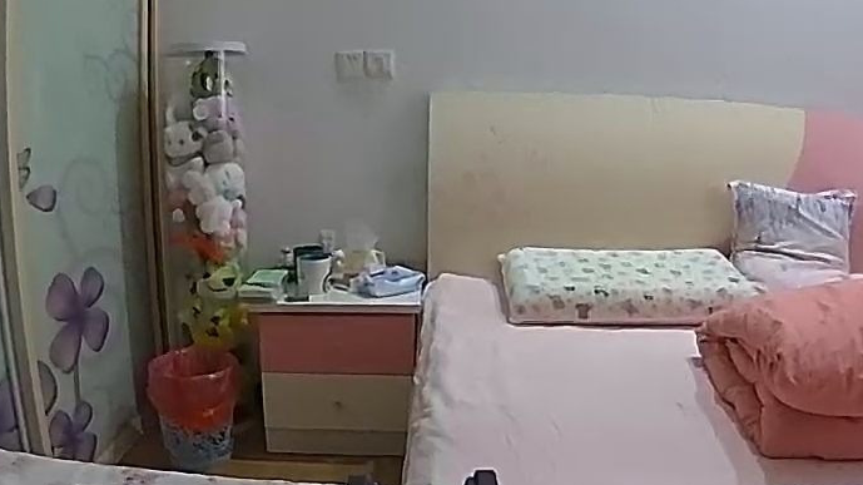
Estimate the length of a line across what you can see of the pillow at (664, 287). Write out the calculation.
Real size: about 70.2 cm
Endpoints: (499, 285), (765, 289)
Apparent size = sqrt((765 - 499)^2 + (289 - 285)^2) = 266 px
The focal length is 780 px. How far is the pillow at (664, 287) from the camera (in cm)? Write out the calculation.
Distance = focal length * real size / apparent size = 780 * 70.2 / 266 = 205.8 cm
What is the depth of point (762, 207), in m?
2.14
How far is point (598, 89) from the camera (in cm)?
226.2
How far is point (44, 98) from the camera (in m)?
1.67
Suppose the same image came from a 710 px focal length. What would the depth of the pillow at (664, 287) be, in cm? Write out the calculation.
Distance = focal length * real size / apparent size = 710 * 70.2 / 266 = 187.4 cm
